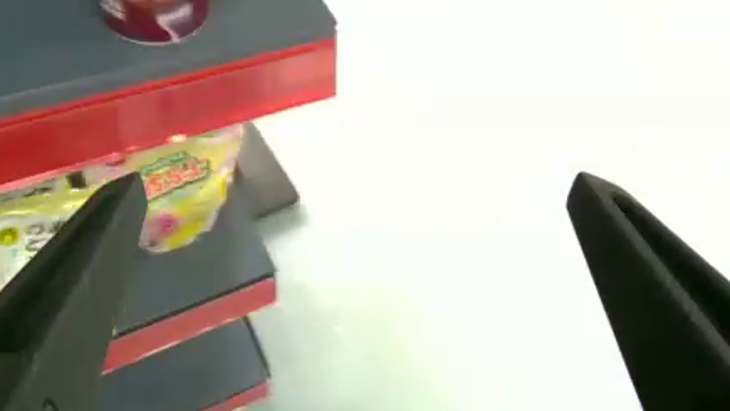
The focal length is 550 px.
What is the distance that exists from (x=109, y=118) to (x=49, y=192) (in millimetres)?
440

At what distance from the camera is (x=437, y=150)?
163.6 cm

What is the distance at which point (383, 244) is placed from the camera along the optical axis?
1434 mm

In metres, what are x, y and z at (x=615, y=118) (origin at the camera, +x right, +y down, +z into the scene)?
(0.819, -0.286, 1.915)

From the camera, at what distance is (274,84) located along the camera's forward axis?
34.1 cm

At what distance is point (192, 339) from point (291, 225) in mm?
408

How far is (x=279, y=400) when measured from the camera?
1177mm

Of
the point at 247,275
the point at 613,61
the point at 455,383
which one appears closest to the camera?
the point at 247,275

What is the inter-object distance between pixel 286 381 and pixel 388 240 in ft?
1.468

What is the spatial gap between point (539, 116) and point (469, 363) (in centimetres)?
86.5

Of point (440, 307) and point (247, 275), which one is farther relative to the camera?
point (440, 307)

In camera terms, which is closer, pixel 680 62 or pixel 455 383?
pixel 455 383

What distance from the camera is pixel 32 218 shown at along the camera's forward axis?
64.0 cm

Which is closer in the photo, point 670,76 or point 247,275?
point 247,275

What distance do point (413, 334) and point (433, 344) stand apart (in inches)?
2.12

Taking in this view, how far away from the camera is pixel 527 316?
1.461 meters

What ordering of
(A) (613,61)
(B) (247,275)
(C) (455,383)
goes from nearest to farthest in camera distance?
1. (B) (247,275)
2. (C) (455,383)
3. (A) (613,61)

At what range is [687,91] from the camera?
2.060 meters

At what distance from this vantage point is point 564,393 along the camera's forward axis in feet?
4.538

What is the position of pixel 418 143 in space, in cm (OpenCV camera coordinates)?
(15.3, -17.7, 162.4)

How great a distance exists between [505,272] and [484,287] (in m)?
0.084

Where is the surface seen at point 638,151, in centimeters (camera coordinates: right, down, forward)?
(87.5, -17.1, 187.4)

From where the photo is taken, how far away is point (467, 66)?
182.8 cm
